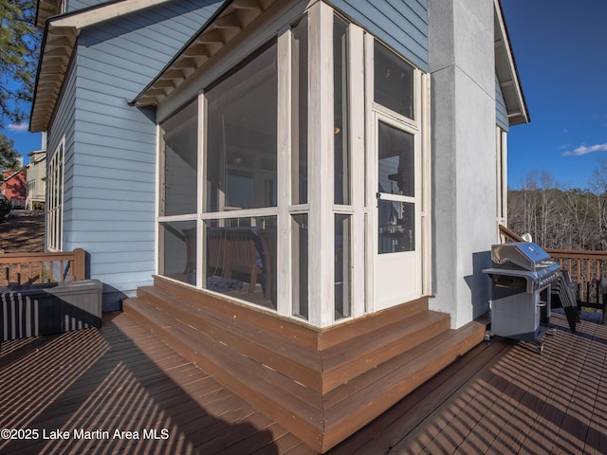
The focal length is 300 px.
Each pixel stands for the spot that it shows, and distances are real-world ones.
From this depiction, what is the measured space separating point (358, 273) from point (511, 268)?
1.79 meters

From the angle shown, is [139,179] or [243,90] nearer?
[243,90]

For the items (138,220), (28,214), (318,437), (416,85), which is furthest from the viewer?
(28,214)

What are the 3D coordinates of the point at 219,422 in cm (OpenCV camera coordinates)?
(-53, 123, 190)

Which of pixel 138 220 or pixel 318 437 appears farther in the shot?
pixel 138 220

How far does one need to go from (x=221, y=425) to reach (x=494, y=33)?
20.2 feet

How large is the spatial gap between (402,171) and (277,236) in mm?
1588

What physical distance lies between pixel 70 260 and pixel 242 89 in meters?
3.46

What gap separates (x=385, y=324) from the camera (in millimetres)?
2627

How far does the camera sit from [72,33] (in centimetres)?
452

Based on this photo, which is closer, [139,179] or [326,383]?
[326,383]

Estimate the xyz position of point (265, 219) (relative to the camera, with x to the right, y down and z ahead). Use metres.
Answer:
(-0.37, -0.08, 2.92)

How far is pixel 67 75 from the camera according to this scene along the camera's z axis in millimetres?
5367

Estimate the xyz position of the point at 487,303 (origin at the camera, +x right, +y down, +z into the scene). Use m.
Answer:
(2.30, 0.96, 3.77)

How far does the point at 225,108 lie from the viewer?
386 cm

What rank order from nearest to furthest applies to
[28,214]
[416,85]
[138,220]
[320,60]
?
[320,60] → [416,85] → [138,220] → [28,214]

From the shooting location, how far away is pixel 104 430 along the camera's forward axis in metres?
1.87

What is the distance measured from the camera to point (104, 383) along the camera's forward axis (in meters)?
2.46

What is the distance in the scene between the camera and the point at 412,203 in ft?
10.4

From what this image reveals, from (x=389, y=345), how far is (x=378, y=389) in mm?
449

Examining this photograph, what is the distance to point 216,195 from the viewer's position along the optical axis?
375 centimetres

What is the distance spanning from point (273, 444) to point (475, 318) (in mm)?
2798

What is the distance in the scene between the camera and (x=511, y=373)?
2.56 meters
